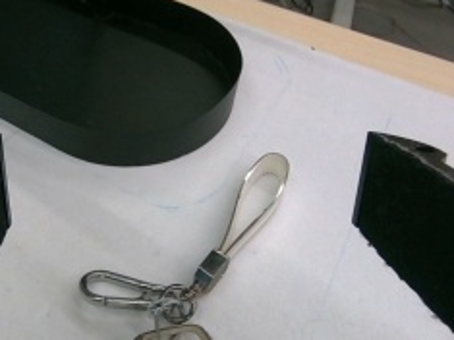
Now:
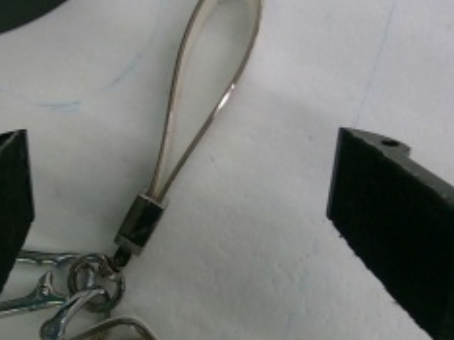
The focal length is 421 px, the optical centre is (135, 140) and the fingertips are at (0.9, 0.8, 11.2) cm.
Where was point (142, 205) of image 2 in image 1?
[214, 255]
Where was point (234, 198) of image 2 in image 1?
[268, 277]
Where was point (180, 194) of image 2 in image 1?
[234, 267]
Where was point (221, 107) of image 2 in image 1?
[264, 216]
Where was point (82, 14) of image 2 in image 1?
[185, 166]
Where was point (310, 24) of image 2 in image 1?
[315, 194]
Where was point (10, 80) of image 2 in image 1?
[140, 189]
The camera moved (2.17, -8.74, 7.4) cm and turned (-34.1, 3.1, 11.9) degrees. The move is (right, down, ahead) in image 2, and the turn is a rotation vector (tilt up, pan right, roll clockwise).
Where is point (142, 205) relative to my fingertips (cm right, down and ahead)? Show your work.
Same point in image 1: (214, 255)
Lens distortion: small
Without the rotation = (214, 255) rotated by (34.1, -3.1, -11.9) degrees = (187, -19)
Shift in y = -19 − 205 = -224 px
Pixels from centre = -19 − 140 = -159 px
Depth = (focal length × move down − pixels from centre × move ahead) ÷ shift = (421 × (-8.74) − (-159) × 7.4) ÷ (-224) = (-3679.54 − (-1176.6)) ÷ (-224) = -2502.94 ÷ (-224) = 11.2 cm
Right of the camera = (x − centre x) × depth ÷ focal length = (142 − 135) × 11.2 ÷ 421 = 0.2 cm
Down from the camera = (y − centre y) × depth ÷ focal length = (205 − 140) × 11.2 ÷ 421 = 1.7 cm
From the fingertips = (right, down, depth) − fingertips = (0.2, 1.7, 11.2) − (0.9, 0.8, 11.2) = (-0.7, 0.9, 0.0) cm
Would the fingertips close on that exact spot? yes
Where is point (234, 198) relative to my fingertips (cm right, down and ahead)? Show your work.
Same point in image 1: (268, 277)
Lens distortion: small
Without the rotation = (268, 277) rotated by (34.1, -3.1, -11.9) degrees = (242, -8)
Shift in y = -8 − 198 = -206 px
Pixels from centre = -8 − 140 = -148 px
Depth = (focal length × move down − pixels from centre × move ahead) ÷ shift = (421 × (-8.74) − (-148) × 7.4) ÷ (-206) = (-3679.54 − (-1095.2)) ÷ (-206) = -2584.34 ÷ (-206) = 12.5 cm
Right of the camera = (x − centre x) × depth ÷ focal length = (234 − 135) × 12.5 ÷ 421 = 2.9 cm
Down from the camera = (y − centre y) × depth ÷ focal length = (198 − 140) × 12.5 ÷ 421 = 1.7 cm
From the fingertips = (right, down, depth) − fingertips = (2.9, 1.7, 12.5) − (0.9, 0.8, 11.2) = (2.0, 0.9, 1.3) cm
Would the fingertips close on that exact spot? maybe
